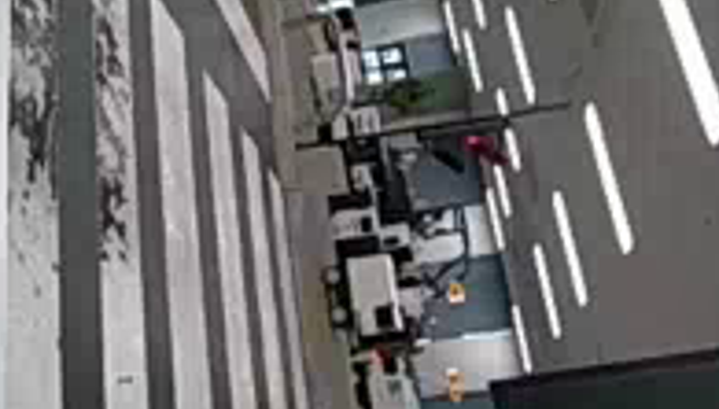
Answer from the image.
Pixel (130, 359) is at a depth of 2.84 metres.
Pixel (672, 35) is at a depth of 4.87 metres.
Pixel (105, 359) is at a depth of 2.61 metres.
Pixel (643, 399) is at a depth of 1.62 metres.
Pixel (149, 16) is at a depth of 3.80 metres.
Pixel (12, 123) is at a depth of 2.20 metres.
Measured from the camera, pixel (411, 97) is 9.89 metres away.
